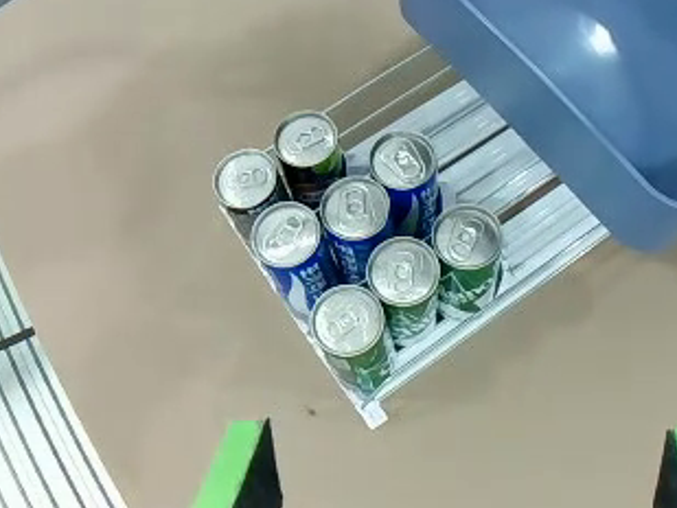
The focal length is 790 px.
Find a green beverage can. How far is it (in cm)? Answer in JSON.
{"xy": [467, 241], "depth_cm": 56.6}
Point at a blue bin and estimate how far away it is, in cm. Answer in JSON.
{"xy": [634, 29], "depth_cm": 53.9}
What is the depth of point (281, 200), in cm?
61.4
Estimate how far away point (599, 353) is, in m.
0.676
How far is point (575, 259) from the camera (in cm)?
70.6
